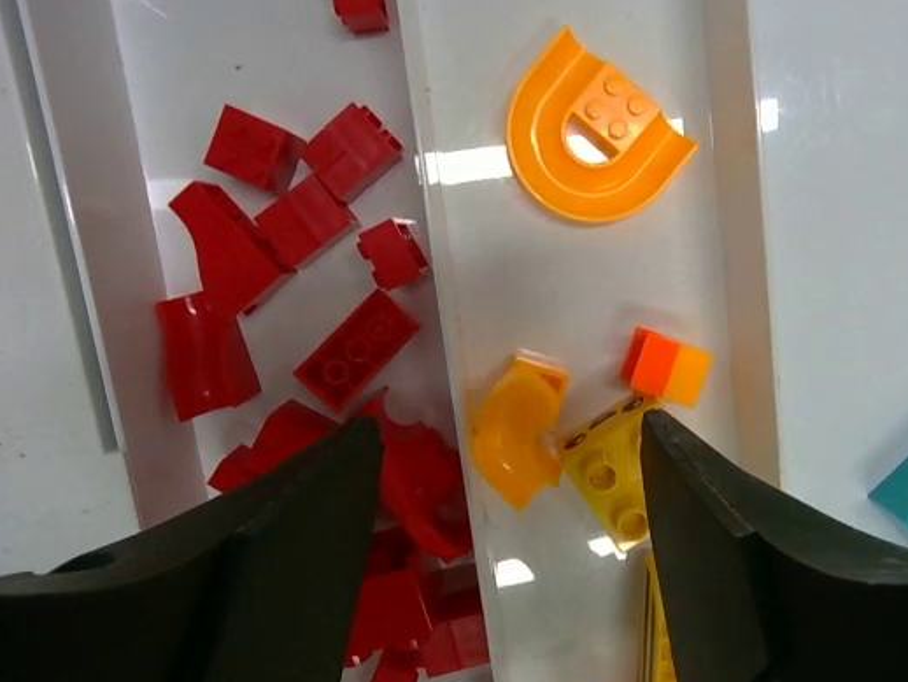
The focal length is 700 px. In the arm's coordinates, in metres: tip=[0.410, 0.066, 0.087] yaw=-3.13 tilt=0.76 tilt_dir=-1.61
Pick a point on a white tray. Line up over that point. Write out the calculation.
White tray: at (724, 88)
Where the gripper would land: (509, 394)
Gap right in the picture ≈ 0.059 m
Gap up in the picture ≈ 0.080 m
Picture right, in the arm's axes = (cos(yaw), sin(yaw)) = (cos(-3.13), sin(-3.13)) = (-1.000, -0.012)
Picture up, in the arm's axes = (-sin(yaw), cos(yaw)) = (0.012, -1.000)
Move = gap right · picture right + gap up · picture up = 0.059 · (-1.000, -0.012) + 0.080 · (0.012, -1.000) = (-0.058, -0.081) m
New position = tip + move = (0.410, 0.066) + (-0.058, -0.081) = (0.352, -0.015) m
Distance to move = √((-0.058)² + (-0.081)²) = 0.100 m
Already lined up (within 0.02 m)? 0.100 ≥ 0.02, so no
